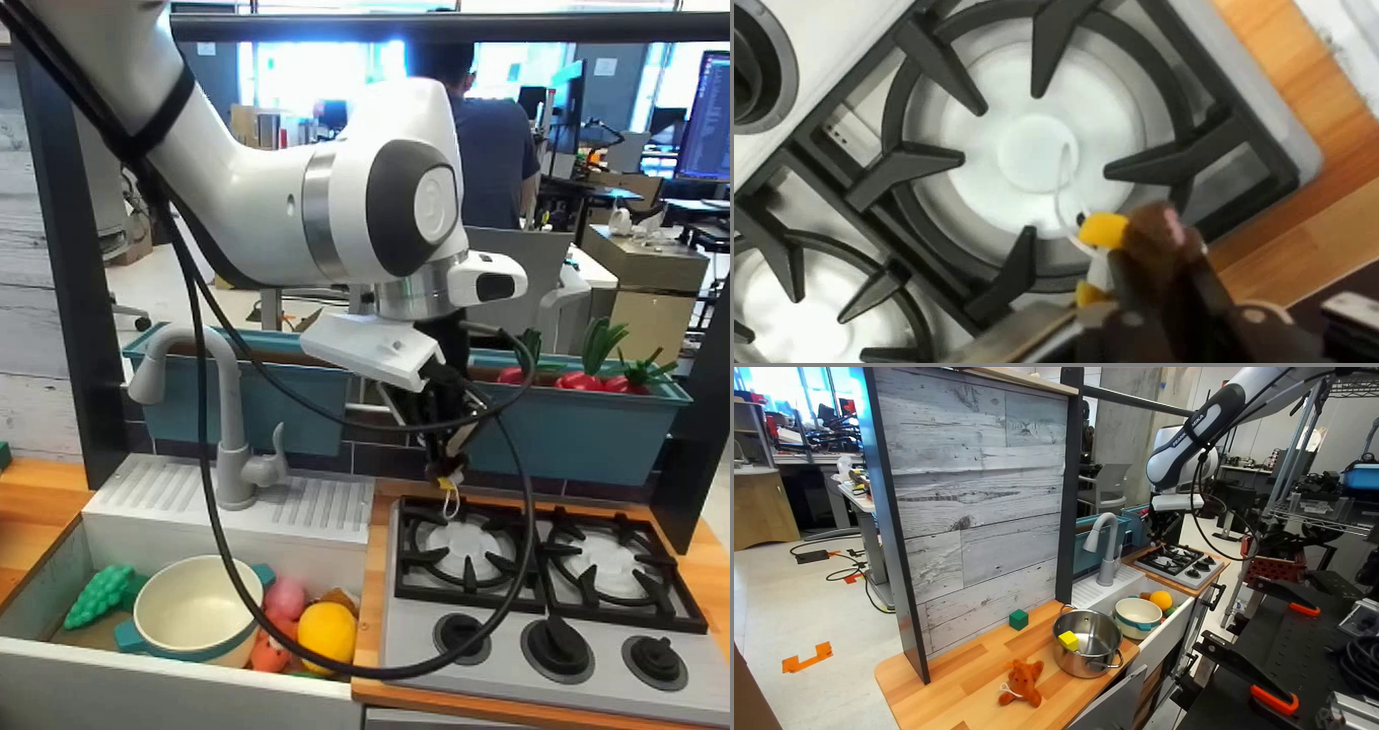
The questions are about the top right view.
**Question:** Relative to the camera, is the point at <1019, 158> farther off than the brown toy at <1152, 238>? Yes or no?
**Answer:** Yes

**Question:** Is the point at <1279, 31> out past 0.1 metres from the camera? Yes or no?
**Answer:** Yes

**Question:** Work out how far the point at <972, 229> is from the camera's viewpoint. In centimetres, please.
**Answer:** Looks like 25.3 centimetres.

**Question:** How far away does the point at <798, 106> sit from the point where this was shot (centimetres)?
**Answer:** I'd say 24.1 centimetres.

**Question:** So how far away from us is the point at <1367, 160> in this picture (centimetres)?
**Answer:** Roughly 22.4 centimetres from the viewpoint.

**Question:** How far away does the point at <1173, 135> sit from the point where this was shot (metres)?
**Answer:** It's about 0.215 metres away.

